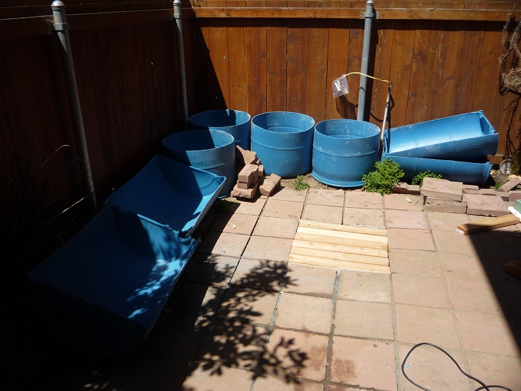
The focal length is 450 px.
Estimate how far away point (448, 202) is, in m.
3.542
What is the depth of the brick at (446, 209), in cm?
359.1
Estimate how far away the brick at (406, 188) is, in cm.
382.3
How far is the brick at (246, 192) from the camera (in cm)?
379.5
